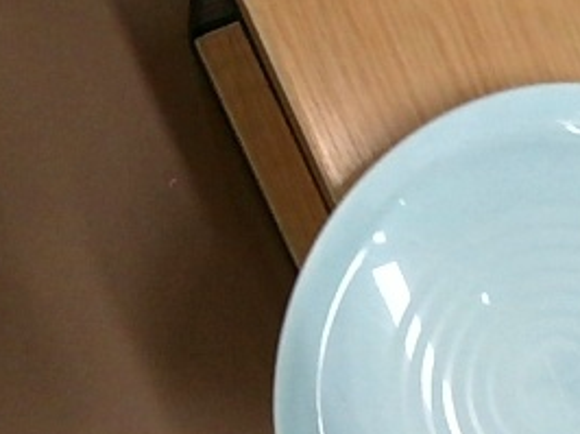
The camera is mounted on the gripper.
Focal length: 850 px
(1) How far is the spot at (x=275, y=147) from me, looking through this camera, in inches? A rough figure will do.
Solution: About 16 in
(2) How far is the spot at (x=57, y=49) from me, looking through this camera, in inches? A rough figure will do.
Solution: About 16 in
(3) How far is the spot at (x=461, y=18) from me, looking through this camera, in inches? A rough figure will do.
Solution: About 10 in
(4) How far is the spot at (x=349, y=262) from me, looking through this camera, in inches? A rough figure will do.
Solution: About 9 in
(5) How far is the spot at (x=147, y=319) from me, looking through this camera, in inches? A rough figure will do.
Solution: About 16 in
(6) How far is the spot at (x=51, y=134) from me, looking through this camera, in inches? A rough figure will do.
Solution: About 16 in
